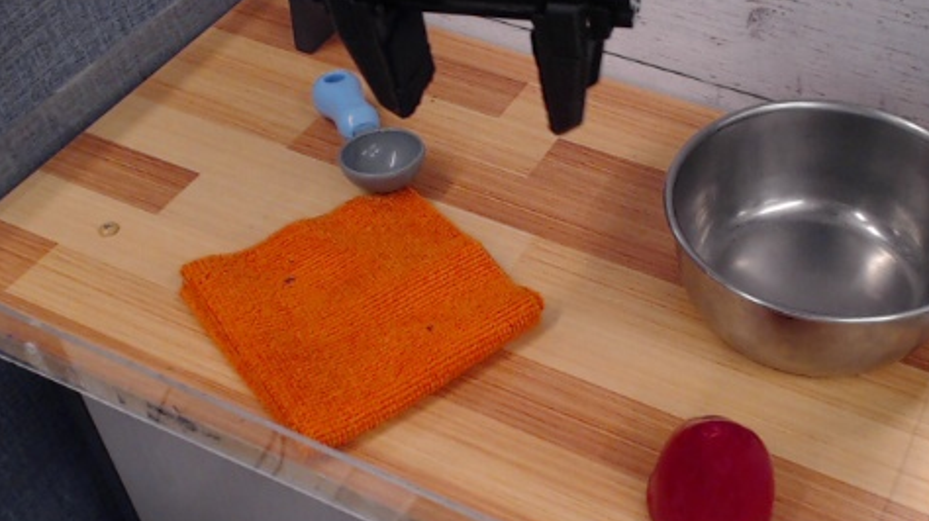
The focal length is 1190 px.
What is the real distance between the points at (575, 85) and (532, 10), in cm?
2.5
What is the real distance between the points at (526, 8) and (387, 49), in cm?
4.8
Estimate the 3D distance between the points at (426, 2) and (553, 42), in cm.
4.3
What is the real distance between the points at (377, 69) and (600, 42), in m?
0.069
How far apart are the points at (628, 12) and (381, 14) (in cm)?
7.6
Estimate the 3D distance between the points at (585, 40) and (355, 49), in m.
0.074
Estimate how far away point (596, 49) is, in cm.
36.5
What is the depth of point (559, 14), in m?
0.327
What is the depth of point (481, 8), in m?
0.346
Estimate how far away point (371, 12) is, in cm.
34.7
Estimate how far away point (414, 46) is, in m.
0.380
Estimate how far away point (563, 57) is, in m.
0.339
